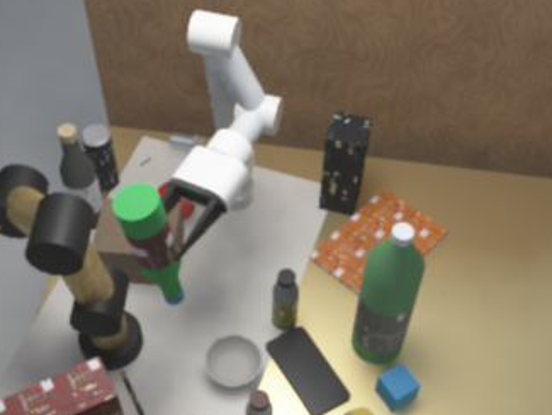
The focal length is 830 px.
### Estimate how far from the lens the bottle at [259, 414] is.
1.21 m

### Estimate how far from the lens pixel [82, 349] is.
1.34 m

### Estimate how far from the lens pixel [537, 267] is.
1.51 m

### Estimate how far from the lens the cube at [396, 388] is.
1.29 m

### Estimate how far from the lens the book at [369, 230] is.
1.54 m

